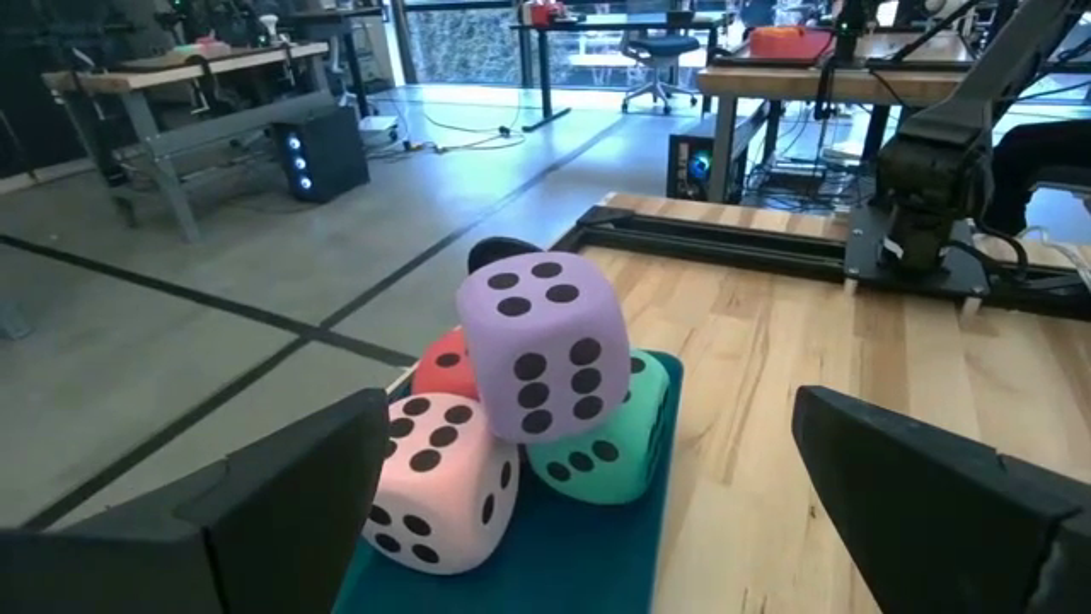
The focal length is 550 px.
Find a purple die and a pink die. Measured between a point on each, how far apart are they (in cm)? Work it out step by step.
Purple die: at (539, 309), depth ≈ 27.6 cm
Pink die: at (449, 480), depth ≈ 29.0 cm
Gap in the image plane ≈ 10.1 cm
Depth gap = 29.0 − 27.6 = 1.4 cm
Distance = √(gap in the image plane² + depth gap²) = √(10.1² + 1.4²) = 10.2 cm
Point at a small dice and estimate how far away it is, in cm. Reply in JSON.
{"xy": [597, 466], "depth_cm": 33.8}
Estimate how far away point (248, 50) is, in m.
3.148
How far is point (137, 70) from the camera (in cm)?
271.9
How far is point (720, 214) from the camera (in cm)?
77.3
